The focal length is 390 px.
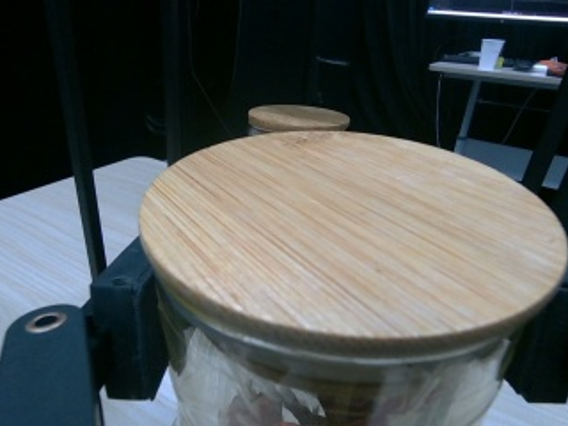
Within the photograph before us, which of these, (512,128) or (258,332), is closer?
(258,332)

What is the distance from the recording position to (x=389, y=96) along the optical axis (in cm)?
197.4

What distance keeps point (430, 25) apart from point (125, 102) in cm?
139.4

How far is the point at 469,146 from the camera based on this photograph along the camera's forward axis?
5.894 ft

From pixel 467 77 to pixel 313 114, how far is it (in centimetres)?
140.7

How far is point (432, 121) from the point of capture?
1939mm

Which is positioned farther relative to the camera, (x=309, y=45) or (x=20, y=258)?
(x=309, y=45)

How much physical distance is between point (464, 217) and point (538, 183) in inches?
7.89

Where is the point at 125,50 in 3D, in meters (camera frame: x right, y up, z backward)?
(-0.604, 0.618, -1.463)

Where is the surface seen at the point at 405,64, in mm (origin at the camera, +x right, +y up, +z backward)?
(591, 721, -1865)

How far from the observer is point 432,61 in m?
1.828

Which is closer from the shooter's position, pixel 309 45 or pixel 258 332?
pixel 258 332

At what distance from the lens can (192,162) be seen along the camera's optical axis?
8.9cm

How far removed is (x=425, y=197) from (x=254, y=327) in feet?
0.149

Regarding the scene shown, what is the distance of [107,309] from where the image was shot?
0.068 metres

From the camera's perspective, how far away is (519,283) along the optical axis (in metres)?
0.056

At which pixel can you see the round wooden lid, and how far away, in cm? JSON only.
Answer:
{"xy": [350, 235], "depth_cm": 6.5}

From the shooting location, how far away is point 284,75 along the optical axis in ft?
5.367
